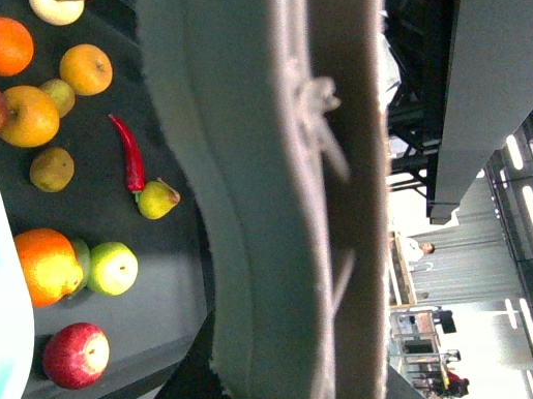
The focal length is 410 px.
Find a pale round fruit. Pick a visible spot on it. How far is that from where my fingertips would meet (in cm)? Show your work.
Where the fingertips would meet: pixel (263, 266), depth ≈ 10.2 cm
Pale round fruit: pixel (58, 88), depth ≈ 60.3 cm
Forward = object depth − fingertip depth = 60.3 − 10.2 = 50.1 cm
Right of the fingertips ≈ -25.6 cm
Down from the fingertips ≈ -15.6 cm
Distance = √(forward² + right² + down²) = √(50.1² + (-25.6)² + (-15.6)²) = 58.4 cm
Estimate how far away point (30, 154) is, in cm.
57.3
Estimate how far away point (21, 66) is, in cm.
53.6
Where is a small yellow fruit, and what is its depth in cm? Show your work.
Position in the image: (157, 198)
Edges: (142, 214), (169, 187)
Span in the image = √((169 − 142)² + (214 − 187)²) = 38 px
Actual span ≈ 7.1 cm
Depth = focal length × actual span / span in the image = 410 × 7.1 / 38 = 76.6 cm
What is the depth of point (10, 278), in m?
0.207
